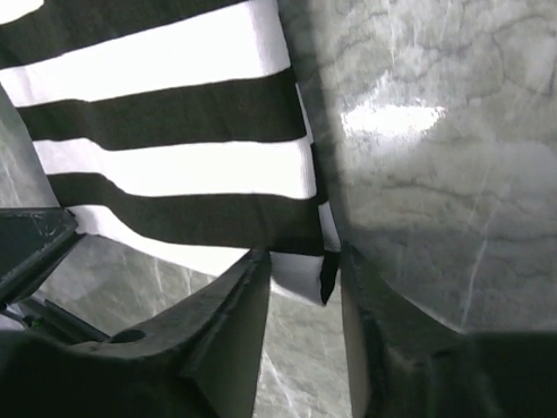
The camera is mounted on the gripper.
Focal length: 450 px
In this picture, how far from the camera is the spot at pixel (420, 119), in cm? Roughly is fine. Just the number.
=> 11
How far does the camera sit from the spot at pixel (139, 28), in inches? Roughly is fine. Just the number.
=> 6
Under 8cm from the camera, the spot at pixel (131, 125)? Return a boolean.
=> false
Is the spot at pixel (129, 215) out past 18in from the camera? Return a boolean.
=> false
